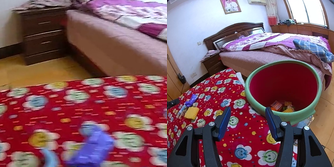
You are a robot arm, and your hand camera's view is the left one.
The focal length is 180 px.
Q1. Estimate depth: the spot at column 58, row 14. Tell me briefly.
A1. I'd say 62.4 in.

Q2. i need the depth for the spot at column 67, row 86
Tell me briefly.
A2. That's 13.7 in.

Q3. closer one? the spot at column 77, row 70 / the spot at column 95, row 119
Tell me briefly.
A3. The spot at column 95, row 119 is closest.

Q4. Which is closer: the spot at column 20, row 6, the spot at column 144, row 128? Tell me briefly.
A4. The spot at column 144, row 128, I think.

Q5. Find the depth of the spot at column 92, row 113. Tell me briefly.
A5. 11.3 in.

